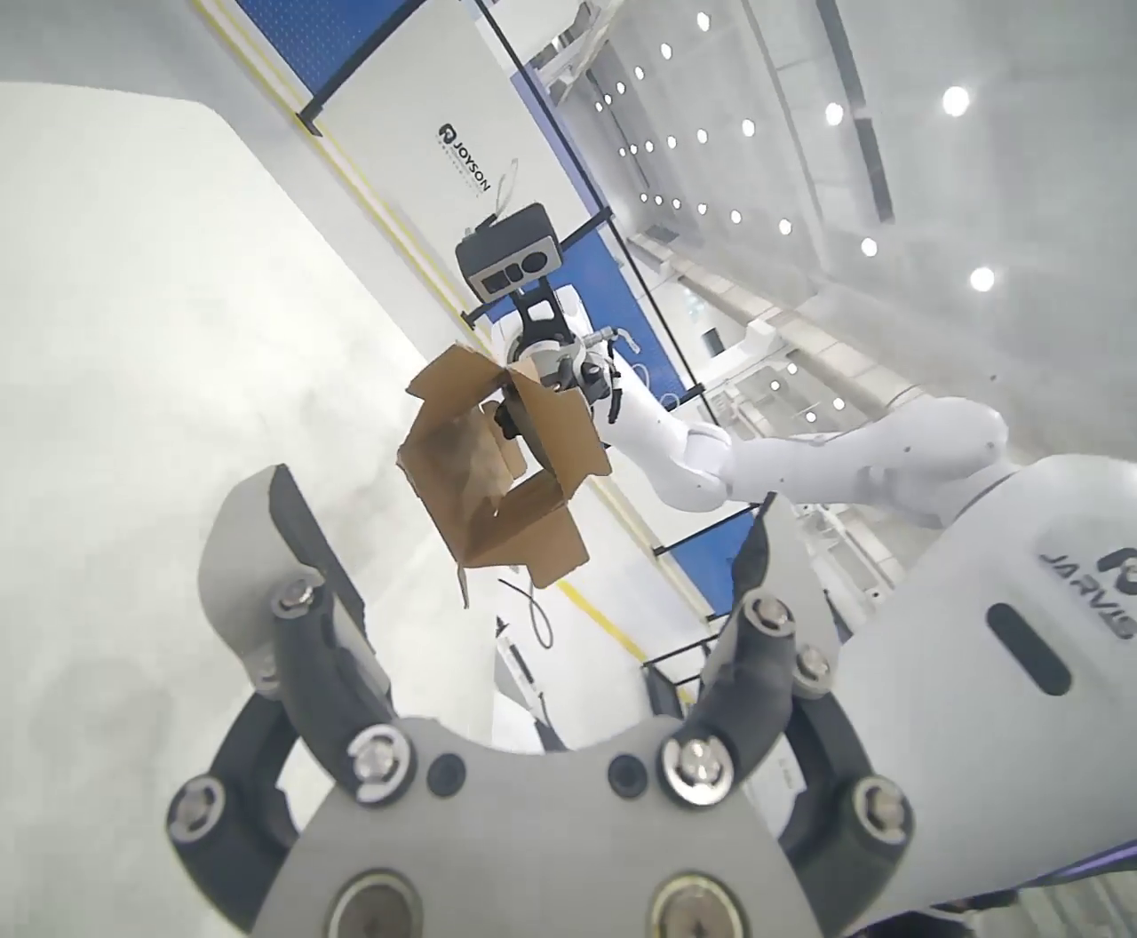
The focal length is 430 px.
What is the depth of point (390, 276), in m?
2.262
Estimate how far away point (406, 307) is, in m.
2.224
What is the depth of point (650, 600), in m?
3.363
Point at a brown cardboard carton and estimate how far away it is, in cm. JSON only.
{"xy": [456, 457], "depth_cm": 29.7}
